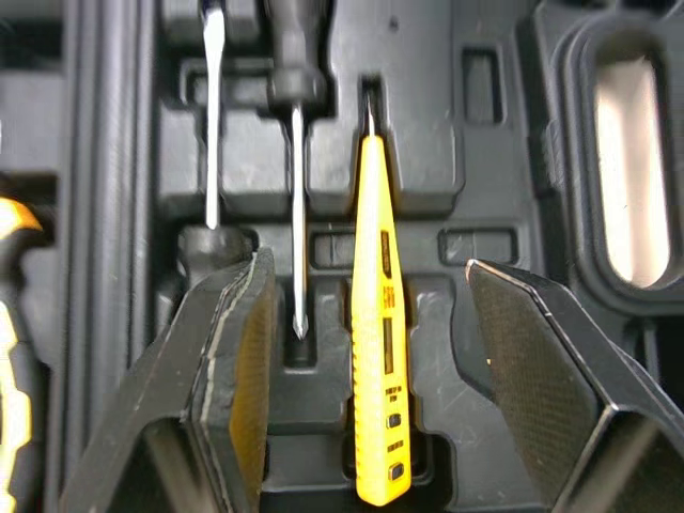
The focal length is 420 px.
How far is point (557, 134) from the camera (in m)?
0.132
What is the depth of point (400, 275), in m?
0.137
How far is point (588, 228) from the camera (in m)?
0.126
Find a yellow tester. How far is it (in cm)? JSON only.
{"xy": [379, 353], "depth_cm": 12.7}
